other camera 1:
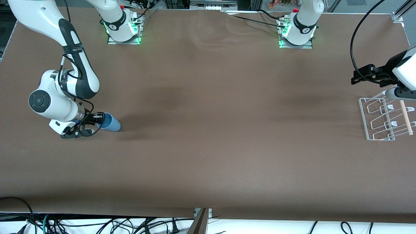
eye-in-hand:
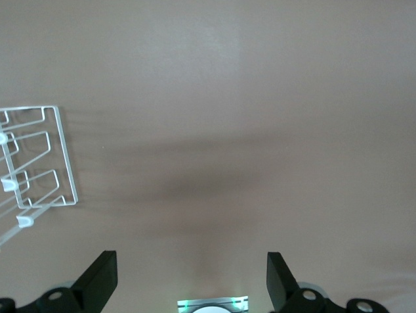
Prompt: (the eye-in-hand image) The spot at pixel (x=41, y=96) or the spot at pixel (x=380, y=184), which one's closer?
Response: The spot at pixel (x=41, y=96), I think.

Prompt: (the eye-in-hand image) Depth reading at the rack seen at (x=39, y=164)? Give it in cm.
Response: About 58.2 cm.

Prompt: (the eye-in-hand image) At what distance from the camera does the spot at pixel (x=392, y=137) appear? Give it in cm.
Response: It's roughly 59.2 cm from the lens.

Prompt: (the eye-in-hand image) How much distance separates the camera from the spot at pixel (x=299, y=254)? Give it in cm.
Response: That's 67.4 cm.

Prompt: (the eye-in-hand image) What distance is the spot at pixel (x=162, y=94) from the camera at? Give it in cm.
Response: 54.9 cm.

